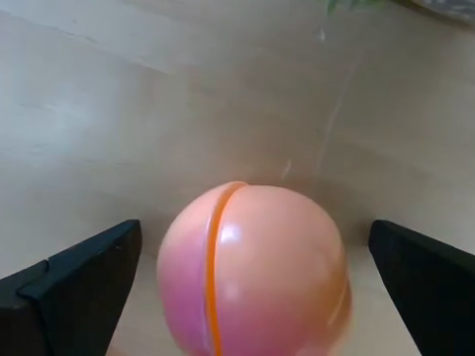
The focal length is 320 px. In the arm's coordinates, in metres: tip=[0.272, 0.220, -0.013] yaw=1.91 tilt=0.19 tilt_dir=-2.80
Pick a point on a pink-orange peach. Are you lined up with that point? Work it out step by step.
Pink-orange peach: at (252, 272)
Going straight down, the gripper lands at: (264, 237)
Gap right in the image ≈ -0.006 m
Gap up in the image ≈ 0.004 m
Image right, in the arm's axes = (cos(yaw), sin(yaw)) = (cos(1.91), sin(1.91)) = (-0.333, 0.943)
Image up, in the arm's axes = (-sin(yaw), cos(yaw)) = (-0.943, -0.333)
Move = gap right × image right + gap up × image up = -0.006 × (-0.333, 0.943) + 0.004 × (-0.943, -0.333) = (-0.002, -0.007) m
New position = tip + move = (0.272, 0.220) + (-0.002, -0.007) = (0.270, 0.213) m
Distance to move = √((-0.002)² + (-0.007)²) = 0.007 m
Lined up (within 0.02 m)? 0.007 < 0.02, so yes
